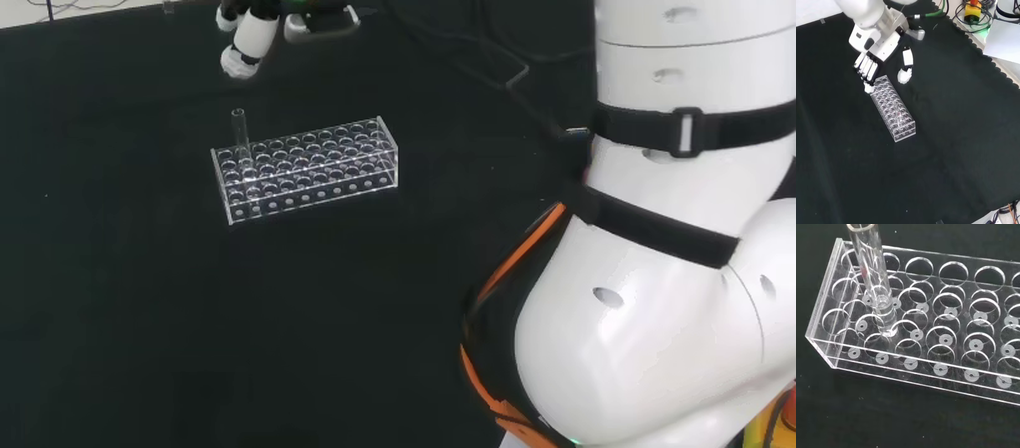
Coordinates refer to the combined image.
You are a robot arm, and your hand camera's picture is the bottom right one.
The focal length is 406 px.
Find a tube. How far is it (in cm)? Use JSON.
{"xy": [872, 268], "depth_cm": 24.8}
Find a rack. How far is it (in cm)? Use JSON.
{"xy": [957, 348], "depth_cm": 32.8}
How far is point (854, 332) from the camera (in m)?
0.347
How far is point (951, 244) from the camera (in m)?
0.374
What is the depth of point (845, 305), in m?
0.339
